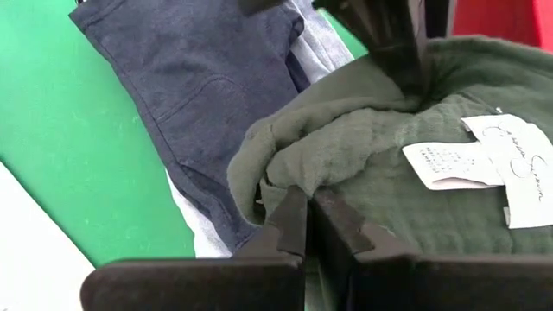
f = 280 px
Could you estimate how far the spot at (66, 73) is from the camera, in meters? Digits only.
0.318

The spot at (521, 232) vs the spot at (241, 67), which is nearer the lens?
spot at (521, 232)

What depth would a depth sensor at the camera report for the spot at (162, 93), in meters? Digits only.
0.272

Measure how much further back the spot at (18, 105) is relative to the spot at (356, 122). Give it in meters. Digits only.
0.182

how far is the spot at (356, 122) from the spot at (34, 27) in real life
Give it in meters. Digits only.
0.395

